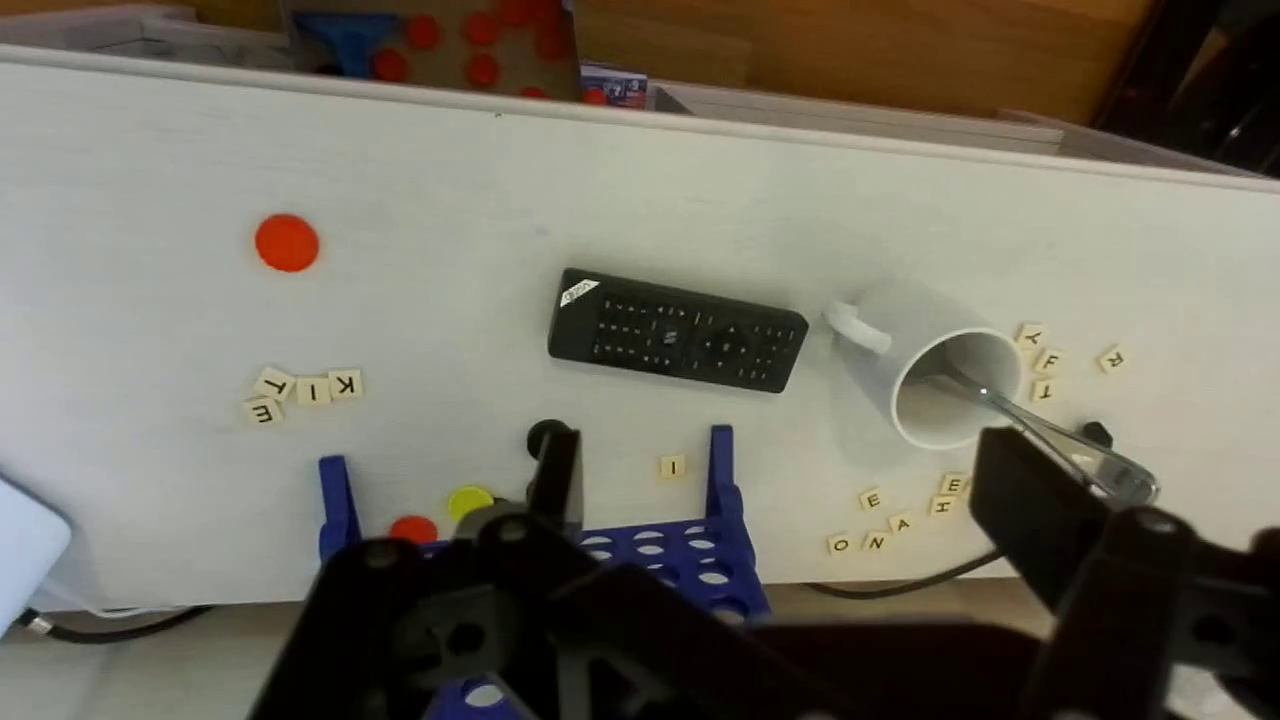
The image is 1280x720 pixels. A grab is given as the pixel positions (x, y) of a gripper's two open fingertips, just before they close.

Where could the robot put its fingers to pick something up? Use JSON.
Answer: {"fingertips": [[869, 410], [984, 308]]}

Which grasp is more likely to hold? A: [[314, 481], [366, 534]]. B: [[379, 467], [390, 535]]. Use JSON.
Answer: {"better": "A", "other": "misses"}

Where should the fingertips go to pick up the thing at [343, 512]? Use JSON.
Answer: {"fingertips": [[308, 503], [368, 499]]}

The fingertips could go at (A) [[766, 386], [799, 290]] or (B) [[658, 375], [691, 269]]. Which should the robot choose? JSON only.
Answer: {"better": "B", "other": "off_balance"}

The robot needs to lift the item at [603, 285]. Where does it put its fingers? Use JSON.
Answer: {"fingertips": [[694, 384], [735, 275]]}

